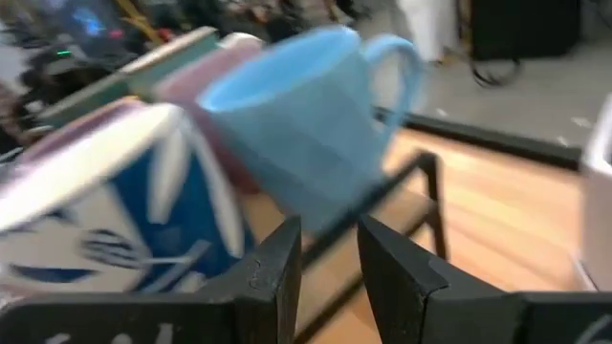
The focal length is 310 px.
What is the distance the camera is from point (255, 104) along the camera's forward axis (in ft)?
0.430

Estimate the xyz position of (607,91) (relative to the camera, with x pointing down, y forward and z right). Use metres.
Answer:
(-0.433, 1.613, 1.590)

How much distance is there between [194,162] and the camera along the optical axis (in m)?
0.121

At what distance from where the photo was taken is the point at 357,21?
14.083 ft

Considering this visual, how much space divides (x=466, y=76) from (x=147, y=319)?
267.7cm

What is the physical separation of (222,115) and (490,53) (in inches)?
93.60

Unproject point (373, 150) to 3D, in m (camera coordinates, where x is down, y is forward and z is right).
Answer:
(-0.012, 0.165, 0.037)

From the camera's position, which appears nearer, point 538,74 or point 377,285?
point 377,285

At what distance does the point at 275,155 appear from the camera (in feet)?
0.482

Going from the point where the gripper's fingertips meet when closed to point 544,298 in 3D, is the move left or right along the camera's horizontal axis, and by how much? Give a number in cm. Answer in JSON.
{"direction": "right", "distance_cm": 1.7}

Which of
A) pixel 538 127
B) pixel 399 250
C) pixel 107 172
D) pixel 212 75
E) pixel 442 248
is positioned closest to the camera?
pixel 399 250

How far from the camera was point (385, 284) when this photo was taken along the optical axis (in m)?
0.080

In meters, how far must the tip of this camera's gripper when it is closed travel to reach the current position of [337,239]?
0.052

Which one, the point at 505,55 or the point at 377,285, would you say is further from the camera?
the point at 505,55

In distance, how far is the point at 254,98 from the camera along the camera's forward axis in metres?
0.133

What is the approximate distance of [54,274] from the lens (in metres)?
0.095

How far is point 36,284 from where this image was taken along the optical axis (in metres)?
0.095

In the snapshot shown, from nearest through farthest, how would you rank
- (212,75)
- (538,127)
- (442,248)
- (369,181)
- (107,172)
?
(107,172), (369,181), (442,248), (212,75), (538,127)

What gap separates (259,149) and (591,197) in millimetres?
212

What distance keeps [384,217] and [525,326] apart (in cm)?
14.9

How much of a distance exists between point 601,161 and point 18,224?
0.911 ft

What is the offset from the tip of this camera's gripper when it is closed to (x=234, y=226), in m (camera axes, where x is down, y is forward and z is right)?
(0.004, 0.023, -0.040)

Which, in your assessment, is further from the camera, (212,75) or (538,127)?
(538,127)

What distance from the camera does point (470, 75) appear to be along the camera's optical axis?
2296 mm

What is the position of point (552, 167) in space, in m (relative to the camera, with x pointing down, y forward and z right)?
(-0.007, 0.354, 0.287)

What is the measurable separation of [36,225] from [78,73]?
56.3cm

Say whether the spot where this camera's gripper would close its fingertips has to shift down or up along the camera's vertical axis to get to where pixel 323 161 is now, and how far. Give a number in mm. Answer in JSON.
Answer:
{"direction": "up", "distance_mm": 24}
